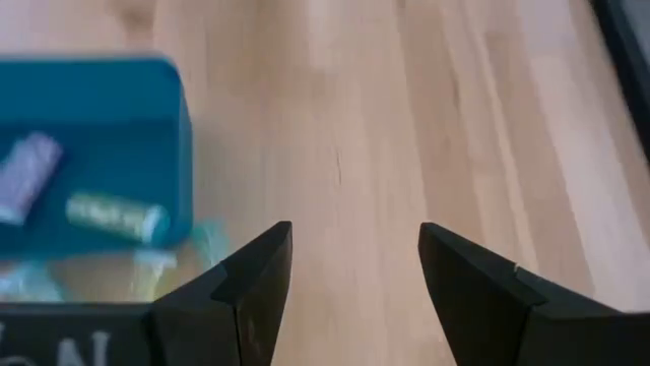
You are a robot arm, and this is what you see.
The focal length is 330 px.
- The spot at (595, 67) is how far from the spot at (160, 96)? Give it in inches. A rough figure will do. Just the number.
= 18
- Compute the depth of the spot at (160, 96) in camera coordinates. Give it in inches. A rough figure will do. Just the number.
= 10
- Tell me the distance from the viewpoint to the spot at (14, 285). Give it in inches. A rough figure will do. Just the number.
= 8
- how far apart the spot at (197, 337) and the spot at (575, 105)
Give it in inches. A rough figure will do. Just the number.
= 17
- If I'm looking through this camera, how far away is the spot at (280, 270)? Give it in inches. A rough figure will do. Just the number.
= 4
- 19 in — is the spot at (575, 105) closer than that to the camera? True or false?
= true
